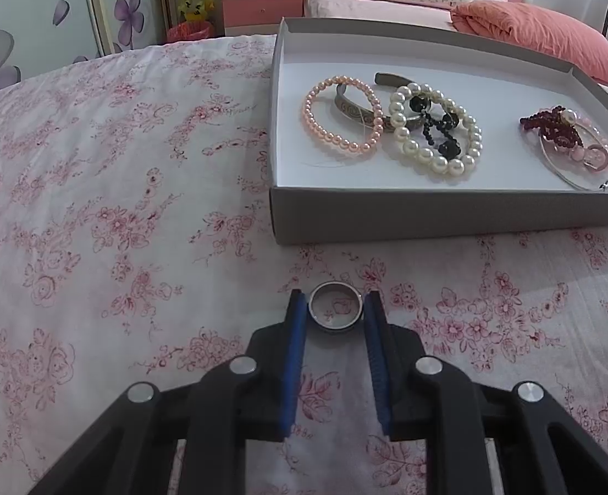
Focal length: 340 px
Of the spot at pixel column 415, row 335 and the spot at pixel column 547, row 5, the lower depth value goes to the spot at pixel column 415, row 335.
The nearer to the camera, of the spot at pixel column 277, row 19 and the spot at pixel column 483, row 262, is the spot at pixel column 483, row 262.
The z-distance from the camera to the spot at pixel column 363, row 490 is 0.09 m.
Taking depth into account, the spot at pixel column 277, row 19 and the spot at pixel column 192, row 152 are 1.74 m apart.
